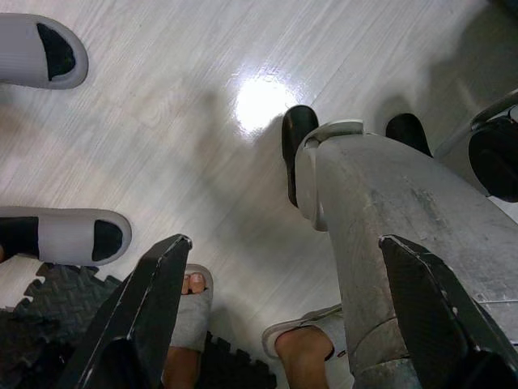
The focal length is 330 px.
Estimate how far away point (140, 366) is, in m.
0.07
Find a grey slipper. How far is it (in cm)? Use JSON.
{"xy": [26, 58], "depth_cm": 48.1}
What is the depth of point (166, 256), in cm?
9.1
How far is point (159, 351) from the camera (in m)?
0.08
